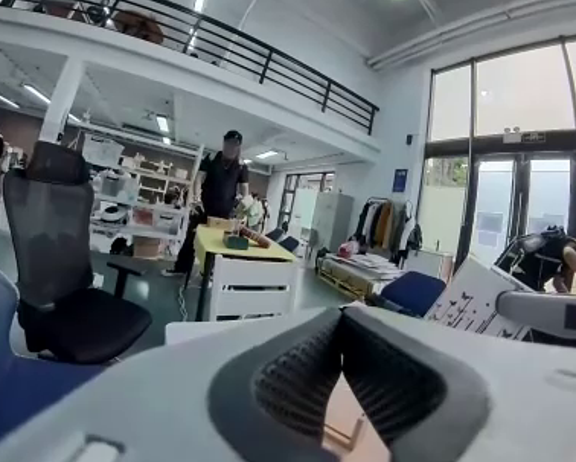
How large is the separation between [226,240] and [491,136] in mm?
3937

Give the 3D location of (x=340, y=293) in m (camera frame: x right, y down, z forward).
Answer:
(0.707, 0.888, 3.139)

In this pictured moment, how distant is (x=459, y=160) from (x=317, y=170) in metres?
3.80

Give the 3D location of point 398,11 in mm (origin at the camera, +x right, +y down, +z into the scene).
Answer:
(2087, -4613, 3105)

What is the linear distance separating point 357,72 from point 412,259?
415.8 centimetres

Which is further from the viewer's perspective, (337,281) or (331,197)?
(331,197)

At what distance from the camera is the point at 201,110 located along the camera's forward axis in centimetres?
382.0

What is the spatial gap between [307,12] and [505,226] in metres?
5.22

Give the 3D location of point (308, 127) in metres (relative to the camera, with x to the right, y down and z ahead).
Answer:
(0.303, -1.758, 3.643)

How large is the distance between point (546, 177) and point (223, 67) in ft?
17.28

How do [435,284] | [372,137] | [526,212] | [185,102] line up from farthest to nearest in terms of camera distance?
[372,137], [185,102], [526,212], [435,284]

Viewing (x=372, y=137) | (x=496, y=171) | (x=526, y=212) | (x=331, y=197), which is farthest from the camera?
(x=331, y=197)

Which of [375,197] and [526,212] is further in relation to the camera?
[375,197]

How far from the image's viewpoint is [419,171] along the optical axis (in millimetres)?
3563

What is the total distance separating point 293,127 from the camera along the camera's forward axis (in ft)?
11.59

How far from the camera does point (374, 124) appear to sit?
14.764 feet

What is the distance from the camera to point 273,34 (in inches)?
134.01

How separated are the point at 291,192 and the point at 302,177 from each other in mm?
585

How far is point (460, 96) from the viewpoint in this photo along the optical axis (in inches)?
114.43

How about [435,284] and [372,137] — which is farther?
[372,137]

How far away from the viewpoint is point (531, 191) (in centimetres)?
203.3

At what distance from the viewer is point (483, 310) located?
0.16m

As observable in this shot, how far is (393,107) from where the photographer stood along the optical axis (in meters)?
4.01
